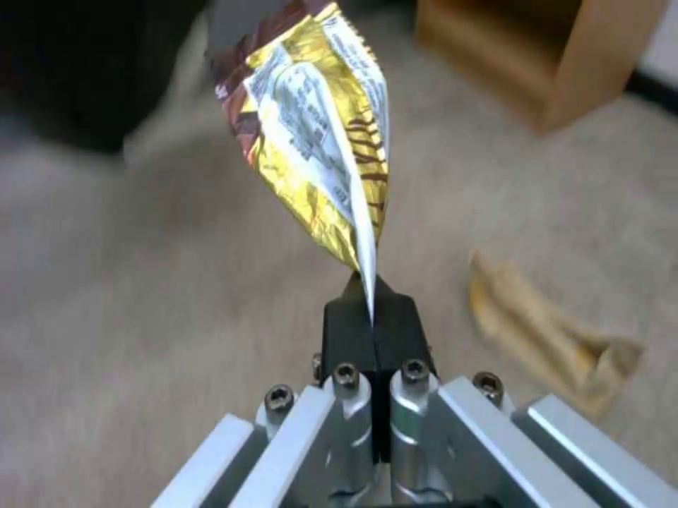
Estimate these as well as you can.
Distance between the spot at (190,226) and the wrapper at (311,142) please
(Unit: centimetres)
48 cm
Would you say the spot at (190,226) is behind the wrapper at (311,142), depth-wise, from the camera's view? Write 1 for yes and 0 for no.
1
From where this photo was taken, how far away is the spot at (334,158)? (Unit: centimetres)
13 cm
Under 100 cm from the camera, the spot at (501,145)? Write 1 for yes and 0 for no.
1
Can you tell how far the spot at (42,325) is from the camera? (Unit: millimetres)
439 mm
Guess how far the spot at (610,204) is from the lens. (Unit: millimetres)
620 mm
